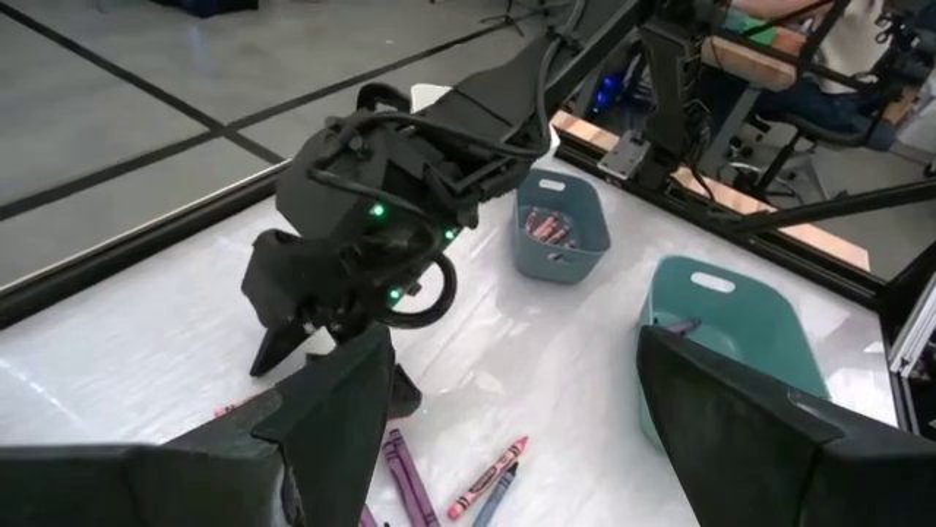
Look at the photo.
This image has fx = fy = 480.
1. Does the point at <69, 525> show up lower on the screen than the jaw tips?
Yes.
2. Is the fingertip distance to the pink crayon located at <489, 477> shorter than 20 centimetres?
No.
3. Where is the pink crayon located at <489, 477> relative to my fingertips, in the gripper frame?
0.3 centimetres to the right; 22.3 centimetres down; 19.2 centimetres forward.
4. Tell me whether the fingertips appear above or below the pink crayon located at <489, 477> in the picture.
Above.
